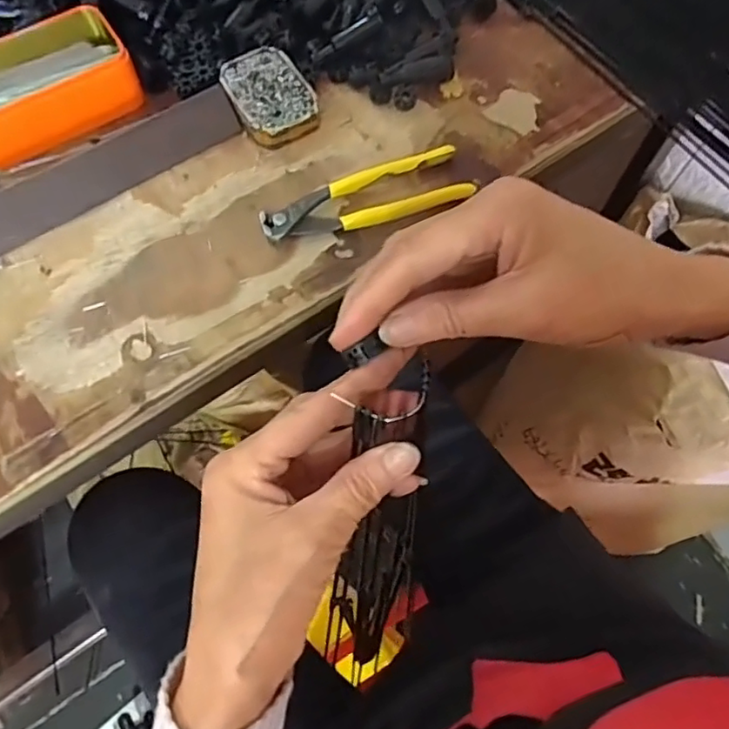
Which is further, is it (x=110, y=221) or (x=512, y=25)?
(x=512, y=25)

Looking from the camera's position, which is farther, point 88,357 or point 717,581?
point 717,581

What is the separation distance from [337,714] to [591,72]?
556 millimetres

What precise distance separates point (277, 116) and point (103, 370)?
244mm

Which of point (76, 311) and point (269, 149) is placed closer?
point (76, 311)

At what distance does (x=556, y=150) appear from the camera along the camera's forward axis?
48.2 centimetres

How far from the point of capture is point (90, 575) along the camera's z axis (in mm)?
419

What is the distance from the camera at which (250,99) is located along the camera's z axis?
1.586ft

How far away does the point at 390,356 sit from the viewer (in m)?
0.254

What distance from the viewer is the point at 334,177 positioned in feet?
1.567

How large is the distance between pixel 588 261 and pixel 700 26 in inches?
16.37

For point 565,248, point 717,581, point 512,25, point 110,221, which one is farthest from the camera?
point 717,581

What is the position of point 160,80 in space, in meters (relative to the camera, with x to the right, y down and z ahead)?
(-0.175, -0.244, 0.506)

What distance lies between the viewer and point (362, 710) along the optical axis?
42.4 centimetres

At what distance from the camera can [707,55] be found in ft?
1.628

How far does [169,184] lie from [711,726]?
475 millimetres

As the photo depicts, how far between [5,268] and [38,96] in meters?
0.138

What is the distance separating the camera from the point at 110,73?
1.546 ft

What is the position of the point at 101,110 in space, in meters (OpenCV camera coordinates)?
(-0.216, -0.208, 0.483)

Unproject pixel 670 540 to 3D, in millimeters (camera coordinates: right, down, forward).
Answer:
(542, 312, 1044)

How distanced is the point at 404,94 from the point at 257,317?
23.0 cm

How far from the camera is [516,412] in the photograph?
2.800 ft

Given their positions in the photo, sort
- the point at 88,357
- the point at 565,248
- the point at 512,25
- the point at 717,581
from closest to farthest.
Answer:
the point at 565,248 → the point at 88,357 → the point at 512,25 → the point at 717,581
